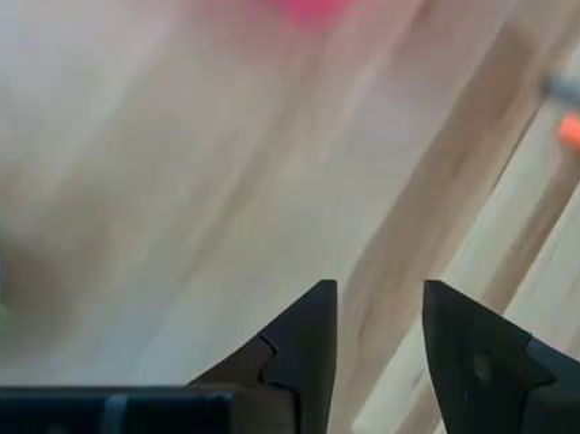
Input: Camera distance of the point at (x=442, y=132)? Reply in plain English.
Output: 0.23 m, roughly.
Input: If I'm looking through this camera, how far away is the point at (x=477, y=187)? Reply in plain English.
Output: 0.23 m.
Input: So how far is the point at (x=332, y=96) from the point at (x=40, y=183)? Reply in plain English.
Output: Looks like 0.14 m.
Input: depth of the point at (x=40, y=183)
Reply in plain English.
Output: Somewhere near 0.21 m.
